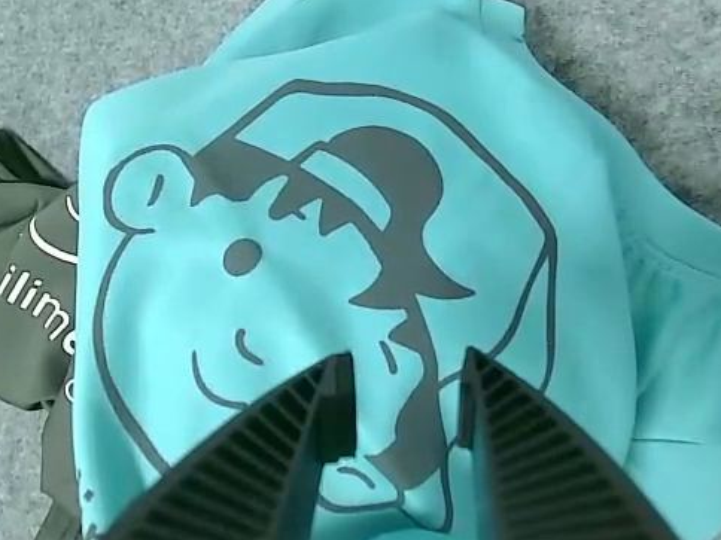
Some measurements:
camera range to the dark green shirt near (9, 304)	12 inches
the spot at pixel (321, 394)/the spot at pixel (112, 20) closer to camera	the spot at pixel (321, 394)
sensor-to-spot at pixel (432, 518) distance	7 inches
